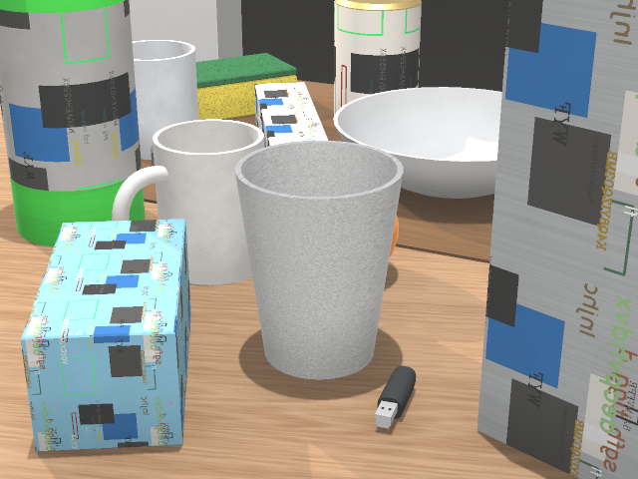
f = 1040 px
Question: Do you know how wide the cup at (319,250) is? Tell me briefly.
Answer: The cup at (319,250) measures 7.0 cm across.

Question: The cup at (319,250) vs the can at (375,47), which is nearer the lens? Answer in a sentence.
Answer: Comparing how far the cup at (319,250) and the can at (375,47) are from the camera, the nearer is the cup.

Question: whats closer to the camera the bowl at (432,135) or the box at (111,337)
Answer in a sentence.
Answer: Of the bowl at (432,135) and the box at (111,337), the camera is closer to the box.

